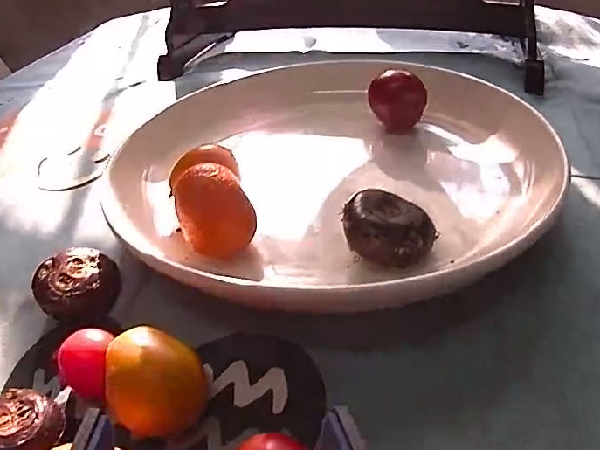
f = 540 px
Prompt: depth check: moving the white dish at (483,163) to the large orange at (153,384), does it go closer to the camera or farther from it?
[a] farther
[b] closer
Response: [b]

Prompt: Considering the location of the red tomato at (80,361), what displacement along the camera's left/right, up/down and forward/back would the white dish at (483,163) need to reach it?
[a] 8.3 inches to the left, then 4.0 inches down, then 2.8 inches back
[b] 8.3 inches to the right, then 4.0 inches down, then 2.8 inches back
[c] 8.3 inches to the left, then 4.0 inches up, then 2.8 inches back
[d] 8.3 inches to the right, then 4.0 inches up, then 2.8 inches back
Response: [a]

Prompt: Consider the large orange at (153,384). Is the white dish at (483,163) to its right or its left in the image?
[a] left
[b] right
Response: [b]

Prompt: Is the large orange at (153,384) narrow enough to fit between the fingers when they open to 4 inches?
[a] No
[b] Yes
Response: [b]

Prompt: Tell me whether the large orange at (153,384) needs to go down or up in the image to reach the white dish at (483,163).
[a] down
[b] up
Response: [b]

